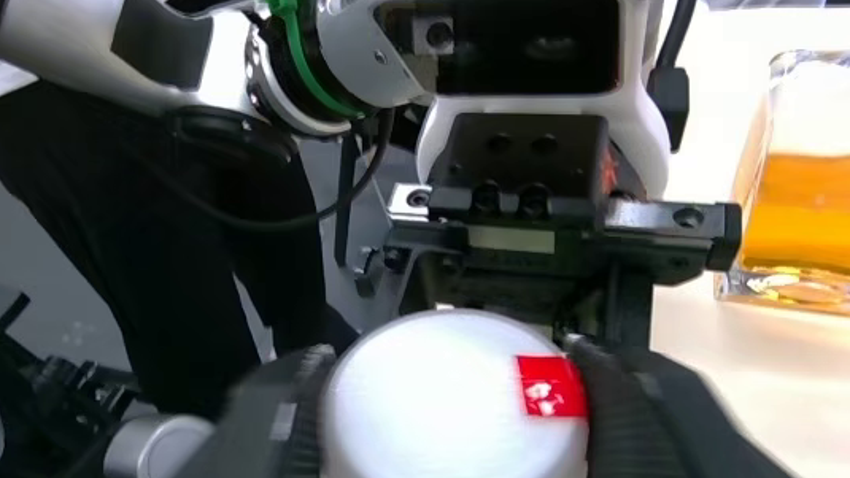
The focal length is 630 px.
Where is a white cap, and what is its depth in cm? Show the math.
Pixel: (453, 412)
Endpoints: (324, 447), (586, 456)
Size in pixels = √((586 − 324)² + (456 − 447)²) = 262 px
True size ≈ 3.5 cm
Distance from the camera = focal length × true size ÷ size in pixels = 630 × 3.5 ÷ 262 = 8.4 cm
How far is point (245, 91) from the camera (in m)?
0.282
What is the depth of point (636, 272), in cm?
13.1
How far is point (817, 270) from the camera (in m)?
0.304
